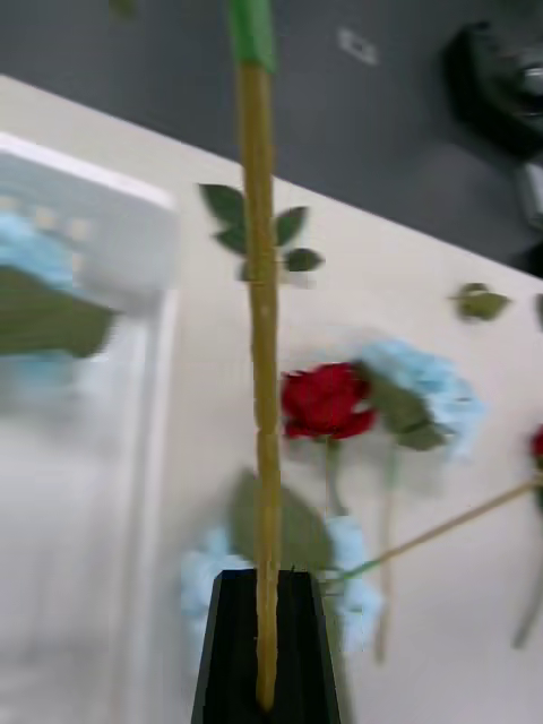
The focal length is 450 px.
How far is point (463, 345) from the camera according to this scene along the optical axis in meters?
0.633

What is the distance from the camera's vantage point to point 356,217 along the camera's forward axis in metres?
0.605

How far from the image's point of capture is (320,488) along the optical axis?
442mm

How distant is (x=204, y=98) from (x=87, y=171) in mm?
1593

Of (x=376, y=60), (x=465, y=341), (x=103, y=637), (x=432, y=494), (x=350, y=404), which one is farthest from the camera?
(x=376, y=60)

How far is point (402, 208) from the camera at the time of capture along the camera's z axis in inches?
78.78

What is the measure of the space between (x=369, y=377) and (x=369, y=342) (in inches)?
5.06

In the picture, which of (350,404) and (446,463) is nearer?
(350,404)

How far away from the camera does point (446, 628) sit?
465 millimetres

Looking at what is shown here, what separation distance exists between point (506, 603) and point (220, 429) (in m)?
0.411

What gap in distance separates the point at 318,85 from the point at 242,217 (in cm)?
185.6

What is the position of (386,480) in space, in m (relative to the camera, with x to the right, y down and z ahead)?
(0.129, 0.130, 0.487)

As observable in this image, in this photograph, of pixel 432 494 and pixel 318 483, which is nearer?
pixel 318 483

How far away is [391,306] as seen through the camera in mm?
583

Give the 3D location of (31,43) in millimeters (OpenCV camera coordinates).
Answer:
(-725, -973, 1337)

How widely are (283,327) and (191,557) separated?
0.811 feet

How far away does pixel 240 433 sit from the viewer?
0.417 meters

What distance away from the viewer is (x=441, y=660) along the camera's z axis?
17.72 inches

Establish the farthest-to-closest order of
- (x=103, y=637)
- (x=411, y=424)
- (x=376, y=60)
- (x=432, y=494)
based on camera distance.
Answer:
(x=376, y=60) → (x=432, y=494) → (x=411, y=424) → (x=103, y=637)

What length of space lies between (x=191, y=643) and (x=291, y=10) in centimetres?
255.3

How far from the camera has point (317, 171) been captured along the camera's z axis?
5.861 ft

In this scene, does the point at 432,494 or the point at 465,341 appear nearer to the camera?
the point at 432,494

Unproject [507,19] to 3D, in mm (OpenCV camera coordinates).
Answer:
(1823, -2628, 3363)
